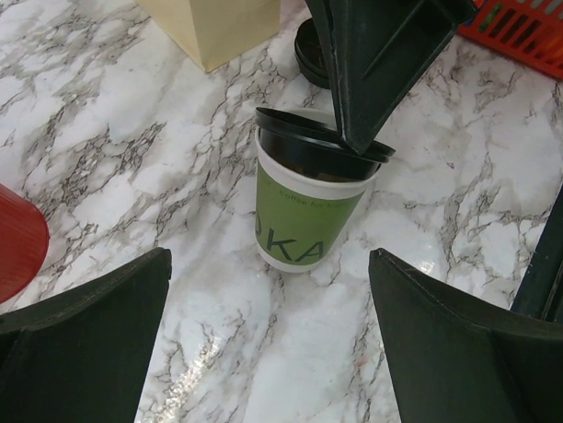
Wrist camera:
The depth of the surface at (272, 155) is 21.4 centimeters.
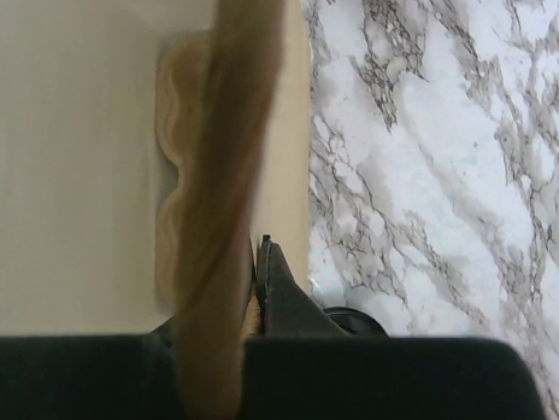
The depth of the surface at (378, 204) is 41.7 centimeters.
